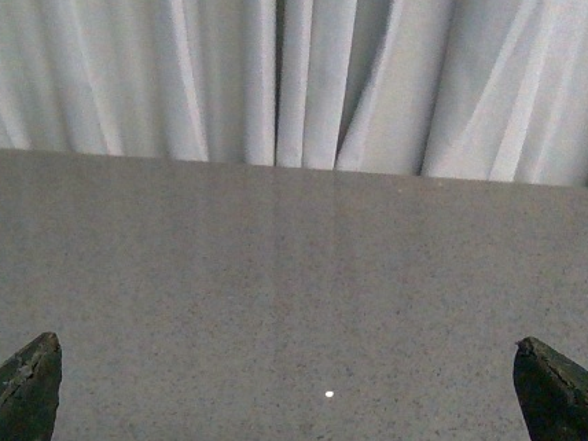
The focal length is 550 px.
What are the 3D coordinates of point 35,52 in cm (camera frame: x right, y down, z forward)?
(-32.8, -21.3, 66.7)

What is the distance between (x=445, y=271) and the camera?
513 mm

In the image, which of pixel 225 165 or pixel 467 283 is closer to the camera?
pixel 467 283

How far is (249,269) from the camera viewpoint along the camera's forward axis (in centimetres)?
50.6

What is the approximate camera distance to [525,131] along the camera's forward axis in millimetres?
616

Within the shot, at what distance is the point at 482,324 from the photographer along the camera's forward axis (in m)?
0.452

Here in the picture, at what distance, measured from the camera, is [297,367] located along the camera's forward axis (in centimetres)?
40.4

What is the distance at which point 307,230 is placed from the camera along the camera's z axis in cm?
56.7

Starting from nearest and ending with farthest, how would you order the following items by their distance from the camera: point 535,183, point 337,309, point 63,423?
point 63,423 < point 337,309 < point 535,183

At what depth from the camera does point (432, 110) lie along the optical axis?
634 millimetres

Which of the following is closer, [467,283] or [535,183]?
[467,283]

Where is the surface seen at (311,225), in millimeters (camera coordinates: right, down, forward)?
(17, 6, 572)

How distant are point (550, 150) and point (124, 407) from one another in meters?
0.532

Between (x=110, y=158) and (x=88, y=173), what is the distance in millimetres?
49

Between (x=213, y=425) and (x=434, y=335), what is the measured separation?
0.188 m

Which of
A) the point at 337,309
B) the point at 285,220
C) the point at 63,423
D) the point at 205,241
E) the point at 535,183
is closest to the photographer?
the point at 63,423

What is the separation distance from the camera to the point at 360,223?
0.580 meters

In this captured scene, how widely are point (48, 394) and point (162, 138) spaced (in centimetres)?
65.1

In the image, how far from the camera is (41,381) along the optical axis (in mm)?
85

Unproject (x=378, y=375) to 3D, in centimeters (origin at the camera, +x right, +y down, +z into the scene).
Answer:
(6.0, 11.3, 40.1)

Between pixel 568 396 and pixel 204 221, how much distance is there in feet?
1.667

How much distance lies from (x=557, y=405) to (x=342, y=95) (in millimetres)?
553

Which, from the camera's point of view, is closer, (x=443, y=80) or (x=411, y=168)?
(x=443, y=80)
